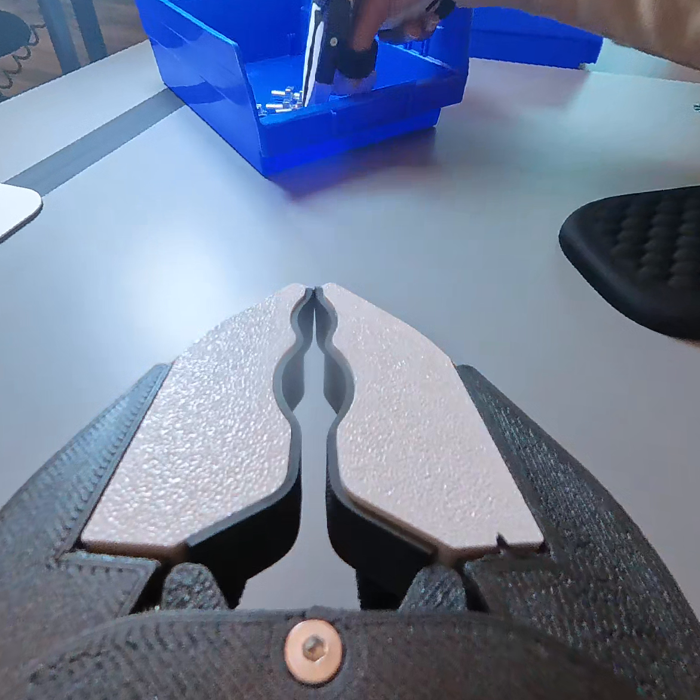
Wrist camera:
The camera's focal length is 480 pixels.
I need to know: is the grey table at [177, 276] over 20 cm from the camera? Return a boolean. Answer: True
what depth is the blue bin at [339, 121] at
Answer in cm. Answer: ~37.1 cm
Please tell me the depth of the spot at [382, 329] as seen from the camera. Answer in cm. Answer: ~10.7 cm
The spot at [649, 581] — depth, in cm? Answer: ~6.5 cm
Can you tell if the spot at [482, 405] is closer to the camera than the spot at [423, 530]? Return a boolean. Answer: False
Looking at this photo, what's the depth of the spot at [685, 152], in cm? Answer: ~43.3 cm
Tell me the distance between the camera and the spot at [191, 262]. Answer in cm. Answer: ~31.2 cm
Range to the spot at [500, 50], in cm? Answer: ~62.5 cm
